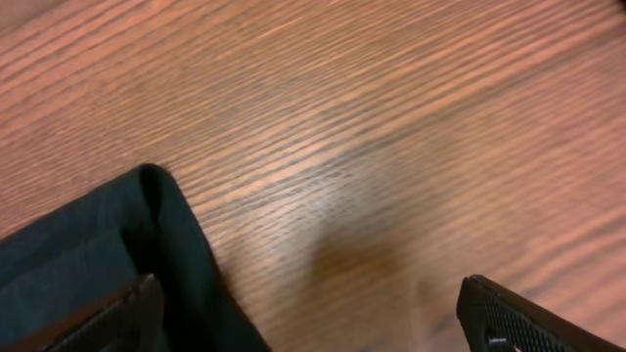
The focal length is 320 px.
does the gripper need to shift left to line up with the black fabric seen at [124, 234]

Yes

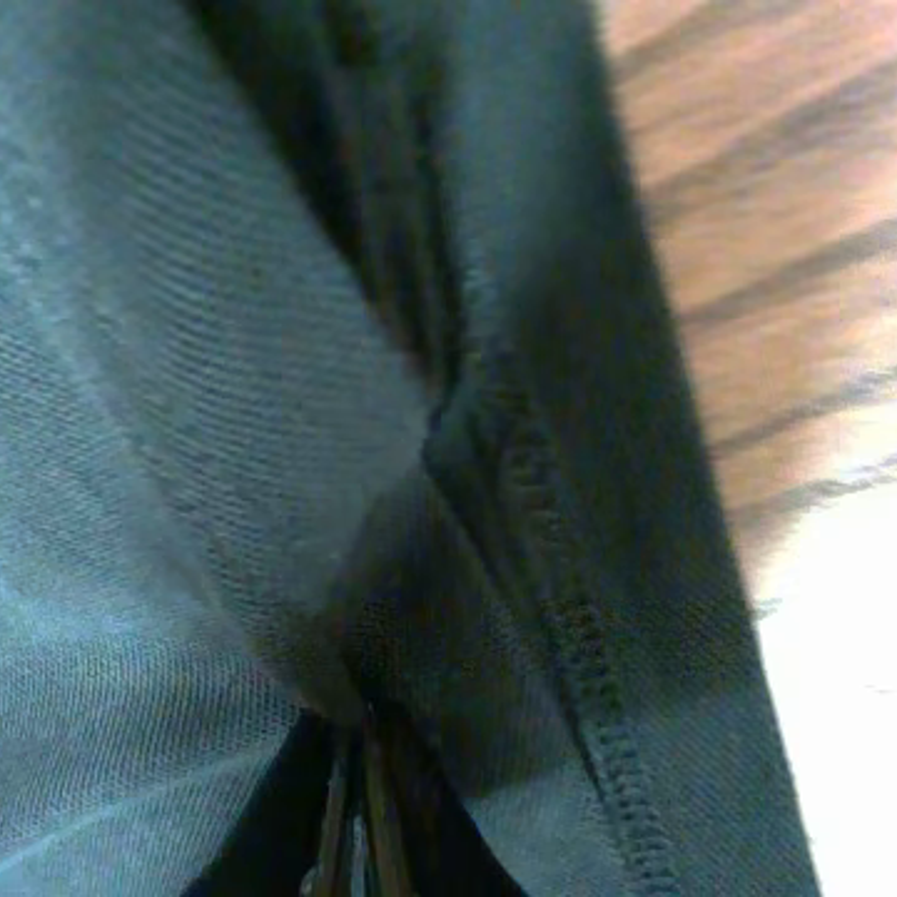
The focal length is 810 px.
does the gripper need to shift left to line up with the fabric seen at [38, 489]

Yes

